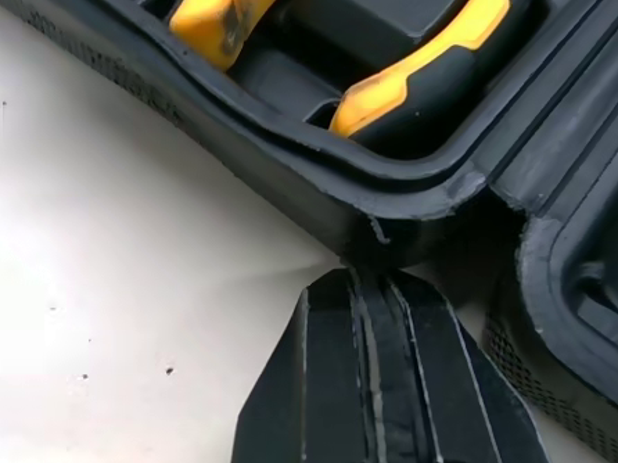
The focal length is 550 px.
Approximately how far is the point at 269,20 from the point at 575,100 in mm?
64

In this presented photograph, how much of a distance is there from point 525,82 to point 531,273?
34mm

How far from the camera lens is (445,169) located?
0.253 ft

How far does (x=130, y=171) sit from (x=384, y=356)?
0.255 ft

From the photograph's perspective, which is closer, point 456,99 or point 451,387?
point 451,387

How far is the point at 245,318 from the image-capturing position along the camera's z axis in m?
0.105

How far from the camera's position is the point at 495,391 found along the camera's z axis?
0.060 m

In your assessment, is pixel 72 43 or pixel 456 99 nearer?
pixel 456 99

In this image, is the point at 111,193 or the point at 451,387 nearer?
the point at 451,387

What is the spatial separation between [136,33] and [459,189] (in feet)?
0.196

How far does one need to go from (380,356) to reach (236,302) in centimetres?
4.8

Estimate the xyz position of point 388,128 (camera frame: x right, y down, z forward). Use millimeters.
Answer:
(13, -17, 90)

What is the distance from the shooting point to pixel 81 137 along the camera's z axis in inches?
4.92

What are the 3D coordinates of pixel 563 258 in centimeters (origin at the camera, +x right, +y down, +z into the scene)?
(3.5, 0.4, 7.3)

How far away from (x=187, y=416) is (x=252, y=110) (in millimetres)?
56

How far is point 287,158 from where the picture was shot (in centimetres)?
7.9

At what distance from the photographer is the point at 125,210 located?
0.384 feet

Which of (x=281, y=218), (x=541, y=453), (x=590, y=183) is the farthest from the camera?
(x=281, y=218)

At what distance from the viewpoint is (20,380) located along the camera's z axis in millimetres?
107

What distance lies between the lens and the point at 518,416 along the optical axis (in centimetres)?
5.8

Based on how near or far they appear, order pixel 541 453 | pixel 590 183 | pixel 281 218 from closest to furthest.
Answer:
pixel 541 453
pixel 590 183
pixel 281 218

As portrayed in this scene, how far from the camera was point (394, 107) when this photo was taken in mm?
90

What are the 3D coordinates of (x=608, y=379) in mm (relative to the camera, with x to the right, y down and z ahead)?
(37, 18, 63)
